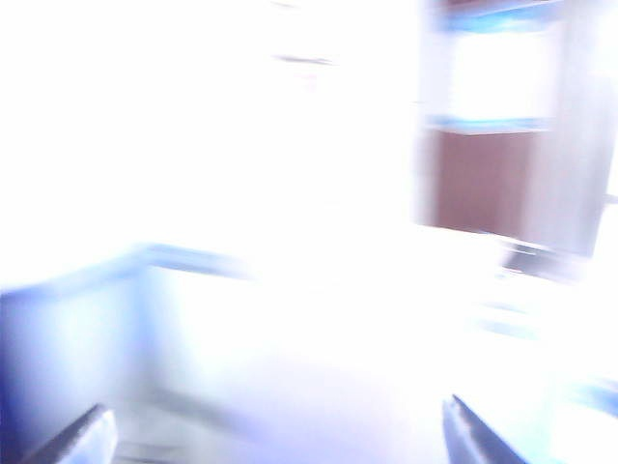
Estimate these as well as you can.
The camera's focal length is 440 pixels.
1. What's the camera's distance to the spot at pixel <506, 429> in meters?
Approx. 0.562 meters
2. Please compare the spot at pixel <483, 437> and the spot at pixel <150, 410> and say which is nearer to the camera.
The spot at pixel <483, 437>
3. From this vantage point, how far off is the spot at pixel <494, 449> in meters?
Approx. 0.076 meters
